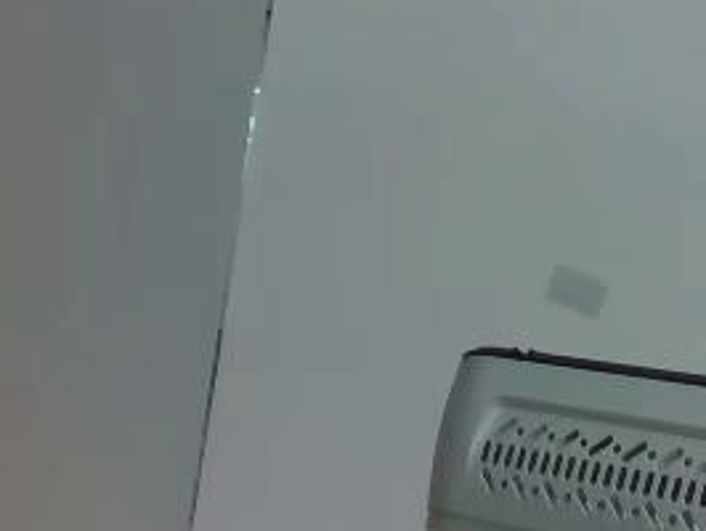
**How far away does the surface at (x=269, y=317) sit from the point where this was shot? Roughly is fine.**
92cm

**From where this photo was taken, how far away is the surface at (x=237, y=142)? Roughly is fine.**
92cm

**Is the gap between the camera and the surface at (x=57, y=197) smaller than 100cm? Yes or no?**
yes

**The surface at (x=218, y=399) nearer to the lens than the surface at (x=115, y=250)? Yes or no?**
no

